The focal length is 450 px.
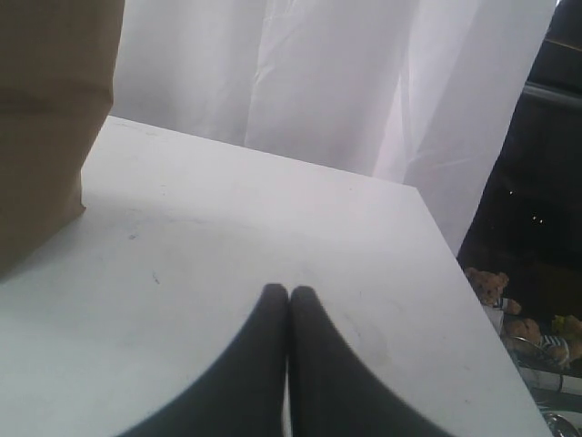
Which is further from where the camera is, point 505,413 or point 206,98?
point 206,98

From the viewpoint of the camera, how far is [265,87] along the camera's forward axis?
2.406 feet

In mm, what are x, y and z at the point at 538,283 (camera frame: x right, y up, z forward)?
(844, -289, 1539)

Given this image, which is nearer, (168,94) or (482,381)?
(482,381)

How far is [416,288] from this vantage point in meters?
0.475

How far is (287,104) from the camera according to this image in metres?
0.741

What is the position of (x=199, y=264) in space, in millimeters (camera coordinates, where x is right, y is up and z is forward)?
(-87, -63, 431)

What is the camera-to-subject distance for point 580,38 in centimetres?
111.1

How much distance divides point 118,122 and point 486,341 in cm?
58.6

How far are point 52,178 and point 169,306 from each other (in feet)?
0.466

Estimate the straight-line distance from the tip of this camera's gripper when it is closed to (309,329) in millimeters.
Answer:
29

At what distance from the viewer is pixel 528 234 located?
1.484m

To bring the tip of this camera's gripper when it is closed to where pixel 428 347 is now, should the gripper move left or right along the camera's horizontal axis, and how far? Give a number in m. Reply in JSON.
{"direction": "right", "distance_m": 0.122}

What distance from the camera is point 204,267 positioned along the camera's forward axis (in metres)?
0.429

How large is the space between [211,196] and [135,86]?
0.308 m

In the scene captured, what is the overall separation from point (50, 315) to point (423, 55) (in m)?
0.592

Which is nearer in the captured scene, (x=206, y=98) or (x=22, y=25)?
(x=22, y=25)

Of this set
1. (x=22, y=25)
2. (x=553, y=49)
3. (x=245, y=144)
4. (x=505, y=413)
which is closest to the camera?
(x=22, y=25)

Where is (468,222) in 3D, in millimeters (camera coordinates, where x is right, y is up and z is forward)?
(305, -41, 771)

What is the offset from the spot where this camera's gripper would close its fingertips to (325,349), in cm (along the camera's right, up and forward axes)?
(0.7, 0.3, -3.5)

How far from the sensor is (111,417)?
0.918ft

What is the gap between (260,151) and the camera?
0.721m

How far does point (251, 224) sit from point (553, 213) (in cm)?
127.1

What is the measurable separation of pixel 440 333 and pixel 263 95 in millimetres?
473

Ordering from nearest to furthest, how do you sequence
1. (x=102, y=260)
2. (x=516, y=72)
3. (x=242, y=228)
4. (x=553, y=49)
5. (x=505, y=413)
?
(x=505, y=413) < (x=102, y=260) < (x=242, y=228) < (x=516, y=72) < (x=553, y=49)

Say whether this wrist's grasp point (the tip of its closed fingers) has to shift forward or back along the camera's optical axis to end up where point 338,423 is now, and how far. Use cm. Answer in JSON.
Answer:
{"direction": "back", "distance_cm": 5.8}

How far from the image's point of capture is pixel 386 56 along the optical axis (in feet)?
2.287
